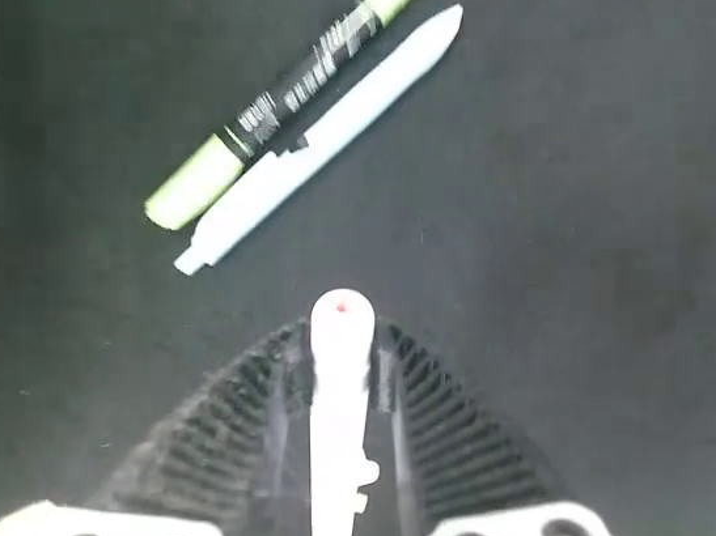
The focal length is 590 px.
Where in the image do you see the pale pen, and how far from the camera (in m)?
(323,140), 0.227 m

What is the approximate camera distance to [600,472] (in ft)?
0.93

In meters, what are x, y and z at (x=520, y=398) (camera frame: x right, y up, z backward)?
(0.074, -0.060, -0.271)

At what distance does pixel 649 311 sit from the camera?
0.872 ft

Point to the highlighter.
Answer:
(288, 85)

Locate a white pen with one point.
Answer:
[340,428]

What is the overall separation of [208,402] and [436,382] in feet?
0.13

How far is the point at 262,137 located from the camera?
0.742ft

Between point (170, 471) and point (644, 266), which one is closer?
point (170, 471)

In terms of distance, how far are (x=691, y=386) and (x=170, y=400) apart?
0.24 metres

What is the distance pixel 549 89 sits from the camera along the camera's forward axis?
0.24 meters

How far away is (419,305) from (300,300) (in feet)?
0.17

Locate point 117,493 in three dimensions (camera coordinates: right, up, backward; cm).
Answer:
(-3.3, -3.1, -8.4)

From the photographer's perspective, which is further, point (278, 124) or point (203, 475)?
point (278, 124)

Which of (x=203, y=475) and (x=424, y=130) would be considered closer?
(x=203, y=475)

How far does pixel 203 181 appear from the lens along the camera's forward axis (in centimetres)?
22.5

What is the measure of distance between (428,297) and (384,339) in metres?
0.13

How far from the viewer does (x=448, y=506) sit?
0.270 feet

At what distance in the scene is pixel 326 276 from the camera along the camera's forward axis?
0.817 ft

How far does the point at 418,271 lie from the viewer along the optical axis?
252 mm
